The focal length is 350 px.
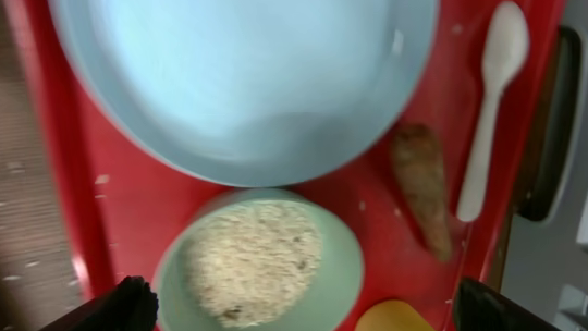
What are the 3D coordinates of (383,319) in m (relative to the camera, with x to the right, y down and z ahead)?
(0.072, 0.123, 0.279)

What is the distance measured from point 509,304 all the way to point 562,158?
24.7 cm

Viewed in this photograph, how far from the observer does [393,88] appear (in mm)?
227

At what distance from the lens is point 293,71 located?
0.683 feet

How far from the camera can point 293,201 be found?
216 millimetres

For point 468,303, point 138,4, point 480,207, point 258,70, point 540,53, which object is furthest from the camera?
point 480,207

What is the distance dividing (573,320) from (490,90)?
0.663 ft

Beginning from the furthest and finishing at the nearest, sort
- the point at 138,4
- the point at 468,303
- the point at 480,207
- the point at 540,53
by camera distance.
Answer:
the point at 480,207 → the point at 540,53 → the point at 138,4 → the point at 468,303

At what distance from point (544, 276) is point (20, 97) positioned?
39.3 cm

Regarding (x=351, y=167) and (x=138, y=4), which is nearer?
(x=138, y=4)

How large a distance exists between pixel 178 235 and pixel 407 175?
0.506ft

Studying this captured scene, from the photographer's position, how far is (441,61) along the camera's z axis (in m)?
0.228

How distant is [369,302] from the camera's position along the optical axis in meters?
0.292

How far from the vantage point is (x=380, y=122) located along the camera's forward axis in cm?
22.7

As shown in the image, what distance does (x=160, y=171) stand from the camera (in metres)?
0.213

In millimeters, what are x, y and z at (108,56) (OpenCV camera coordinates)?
(-95, -56, 184)

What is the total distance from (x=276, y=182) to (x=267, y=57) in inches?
3.00

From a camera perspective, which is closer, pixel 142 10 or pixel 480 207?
pixel 142 10

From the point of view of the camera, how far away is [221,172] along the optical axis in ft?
0.711

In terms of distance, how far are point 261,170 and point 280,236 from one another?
45mm

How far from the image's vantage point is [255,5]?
19.1cm

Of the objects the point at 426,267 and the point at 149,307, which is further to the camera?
the point at 426,267

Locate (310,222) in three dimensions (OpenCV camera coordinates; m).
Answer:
(0.011, 0.037, 0.231)
